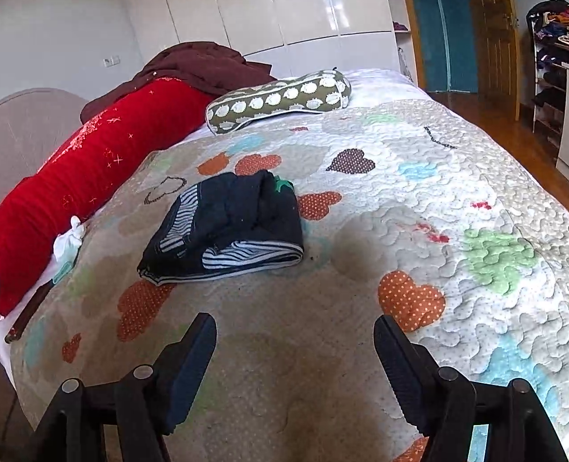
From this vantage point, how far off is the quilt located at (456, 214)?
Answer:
Depth: 255 mm.
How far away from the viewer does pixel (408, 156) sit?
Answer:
Pixel (408, 156) sits about 374 mm away.
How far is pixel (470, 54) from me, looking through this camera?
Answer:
Its depth is about 2072 mm.
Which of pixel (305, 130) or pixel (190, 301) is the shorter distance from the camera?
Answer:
Pixel (190, 301) is nearer.
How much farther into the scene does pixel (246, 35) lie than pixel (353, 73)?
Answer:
Pixel (246, 35) is farther by 638 mm.
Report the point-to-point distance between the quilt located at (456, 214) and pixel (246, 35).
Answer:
That's roughly 2211 mm.
